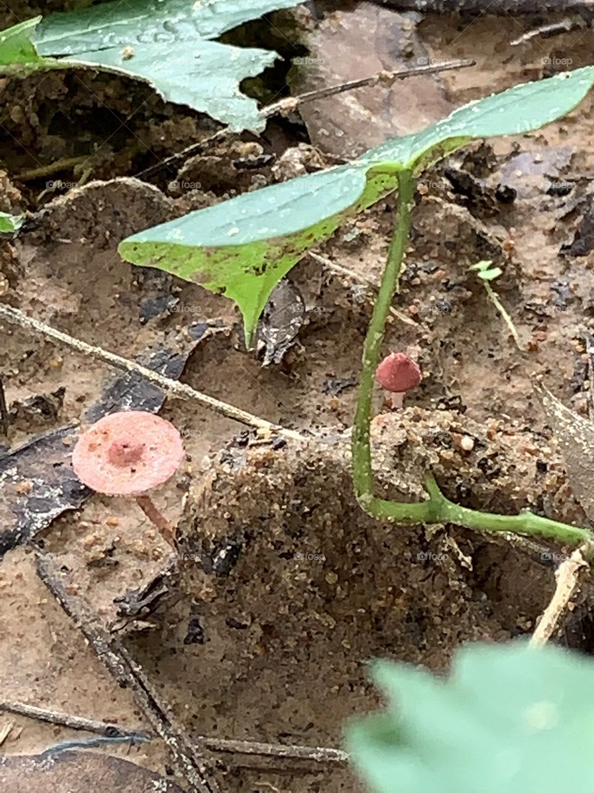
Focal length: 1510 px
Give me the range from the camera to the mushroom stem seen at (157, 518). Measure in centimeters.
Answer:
About 21.6 cm
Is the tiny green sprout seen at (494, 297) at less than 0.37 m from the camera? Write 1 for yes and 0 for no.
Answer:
1
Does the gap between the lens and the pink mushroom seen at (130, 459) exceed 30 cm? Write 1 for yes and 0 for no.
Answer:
0
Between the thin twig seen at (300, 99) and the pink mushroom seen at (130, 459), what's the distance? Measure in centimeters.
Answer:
About 10.2 cm
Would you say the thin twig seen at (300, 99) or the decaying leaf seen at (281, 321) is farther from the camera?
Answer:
The thin twig
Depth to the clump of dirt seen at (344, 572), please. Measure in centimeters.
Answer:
About 20.6 cm
